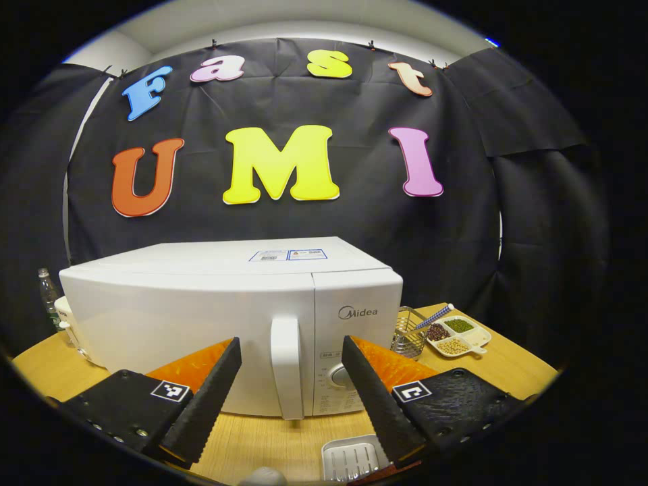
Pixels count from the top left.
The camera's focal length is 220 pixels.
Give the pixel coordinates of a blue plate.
I can't see the blue plate here.

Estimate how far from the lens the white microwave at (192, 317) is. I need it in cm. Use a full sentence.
The white microwave at (192, 317) is at a depth of 14.0 cm.

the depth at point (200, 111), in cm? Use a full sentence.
The z-distance from the camera to point (200, 111) is 51.9 cm.

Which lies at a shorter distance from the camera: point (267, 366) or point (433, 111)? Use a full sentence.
Of point (267, 366) and point (433, 111), the camera is closer to point (267, 366).

